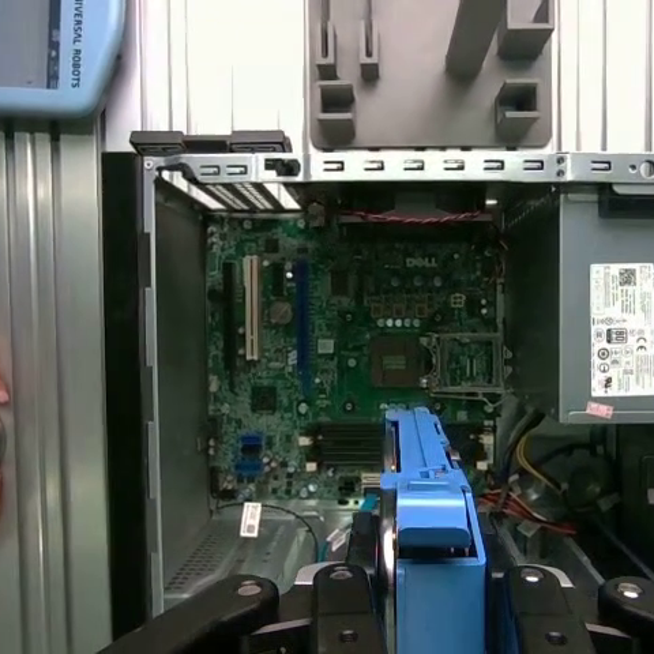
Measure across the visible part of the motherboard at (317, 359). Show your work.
Real span ≈ 24.4 cm
Edges: (209, 359), (503, 359)
Apparent span = 503 − 209 = 294 px
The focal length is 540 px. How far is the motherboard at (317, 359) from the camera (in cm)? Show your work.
Depth = focal length × real span ÷ apparent span = 540 × 24.4 ÷ 294 = 44.8 cm
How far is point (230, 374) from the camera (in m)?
0.45
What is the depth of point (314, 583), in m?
0.11
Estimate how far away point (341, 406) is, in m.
0.45
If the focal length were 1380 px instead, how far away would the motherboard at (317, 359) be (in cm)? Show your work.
Depth = focal length × real span ÷ apparent span = 1380 × 24.4 ÷ 294 = 114.5 cm
